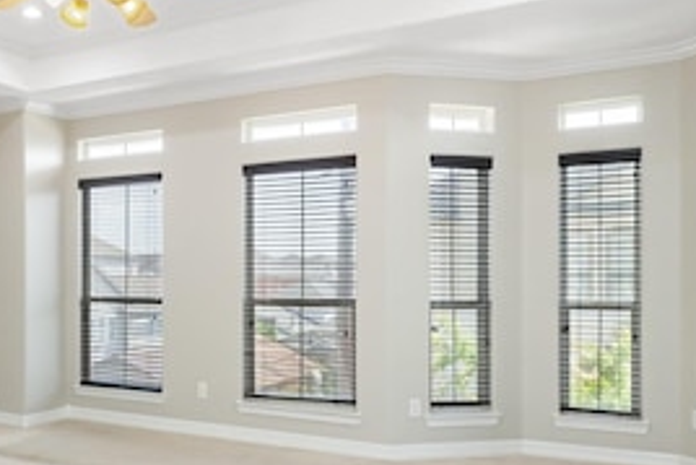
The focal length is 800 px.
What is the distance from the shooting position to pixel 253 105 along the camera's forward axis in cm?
618

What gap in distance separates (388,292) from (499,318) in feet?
2.77

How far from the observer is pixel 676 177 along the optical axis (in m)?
5.74

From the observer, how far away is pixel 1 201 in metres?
6.41

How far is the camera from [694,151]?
566cm

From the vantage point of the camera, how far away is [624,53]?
19.1 ft

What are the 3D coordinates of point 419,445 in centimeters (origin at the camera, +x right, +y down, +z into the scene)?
(46, 148, 571)

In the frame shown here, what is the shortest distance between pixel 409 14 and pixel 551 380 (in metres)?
2.73

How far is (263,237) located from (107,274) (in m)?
1.53

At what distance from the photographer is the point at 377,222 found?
18.9 ft

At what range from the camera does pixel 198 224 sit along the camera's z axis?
6305mm

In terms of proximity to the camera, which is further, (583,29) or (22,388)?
(22,388)

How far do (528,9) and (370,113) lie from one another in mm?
1357

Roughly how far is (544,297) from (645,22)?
1.88m

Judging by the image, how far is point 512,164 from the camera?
6063mm

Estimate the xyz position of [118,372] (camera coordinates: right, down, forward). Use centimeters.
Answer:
(-197, 121, 661)

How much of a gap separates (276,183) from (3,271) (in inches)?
96.9

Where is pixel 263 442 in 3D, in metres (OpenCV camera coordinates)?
(-0.64, 1.59, 5.97)

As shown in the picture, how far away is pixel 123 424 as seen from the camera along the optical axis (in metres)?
6.42
